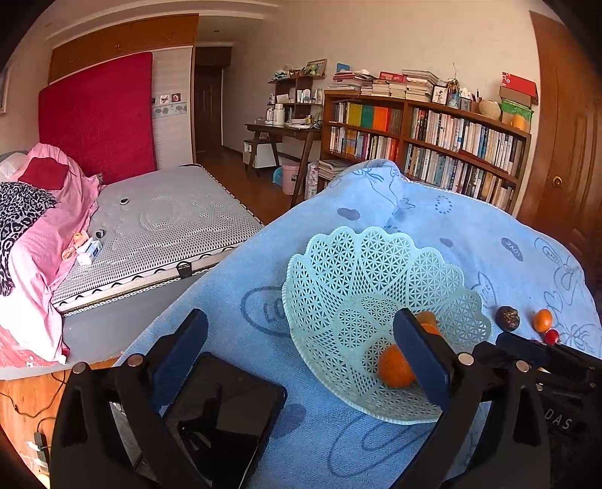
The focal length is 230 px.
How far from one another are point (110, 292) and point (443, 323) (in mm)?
1022

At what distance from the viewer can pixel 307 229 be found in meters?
0.286

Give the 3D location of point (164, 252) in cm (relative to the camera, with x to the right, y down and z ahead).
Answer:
(-57.3, 2.8, 87.5)

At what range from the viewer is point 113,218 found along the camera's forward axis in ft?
3.568

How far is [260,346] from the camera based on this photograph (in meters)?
0.178

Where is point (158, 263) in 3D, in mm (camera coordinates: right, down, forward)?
(-569, 68, 820)

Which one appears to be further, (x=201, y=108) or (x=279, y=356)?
(x=201, y=108)

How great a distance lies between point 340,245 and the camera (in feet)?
0.835

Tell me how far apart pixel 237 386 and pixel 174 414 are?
56mm

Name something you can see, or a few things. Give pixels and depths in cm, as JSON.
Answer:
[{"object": "blue printed towel", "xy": [263, 263], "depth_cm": 23.1}, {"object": "round orange fruit", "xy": [393, 367], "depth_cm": 15.6}]

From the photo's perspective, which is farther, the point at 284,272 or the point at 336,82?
the point at 336,82

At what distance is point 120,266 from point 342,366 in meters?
0.983

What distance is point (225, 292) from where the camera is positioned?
0.644ft

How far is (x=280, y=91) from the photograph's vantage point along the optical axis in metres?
2.389

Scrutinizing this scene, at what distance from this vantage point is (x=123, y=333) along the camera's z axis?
752mm

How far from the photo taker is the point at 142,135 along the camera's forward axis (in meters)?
2.209

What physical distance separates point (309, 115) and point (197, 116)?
11.250 feet

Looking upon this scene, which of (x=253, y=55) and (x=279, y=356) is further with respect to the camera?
(x=253, y=55)
